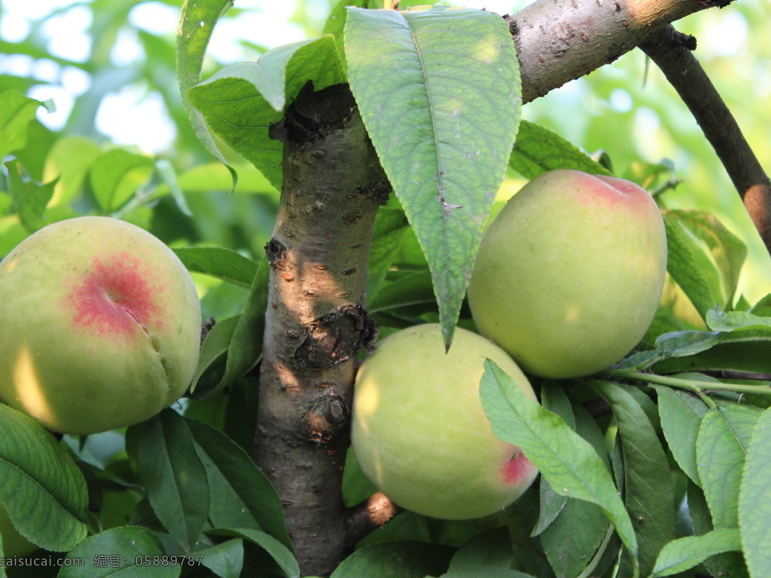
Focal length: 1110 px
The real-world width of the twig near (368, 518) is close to 0.012 m.
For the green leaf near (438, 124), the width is 0.043 m.
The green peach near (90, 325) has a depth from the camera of 0.352 m.
